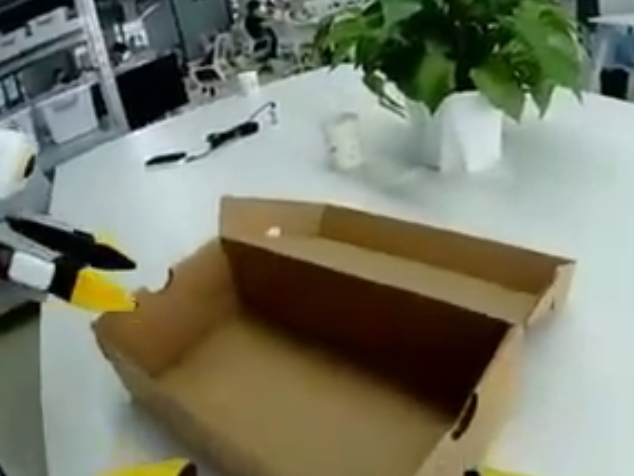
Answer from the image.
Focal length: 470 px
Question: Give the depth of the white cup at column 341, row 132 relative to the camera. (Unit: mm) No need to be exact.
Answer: about 742mm

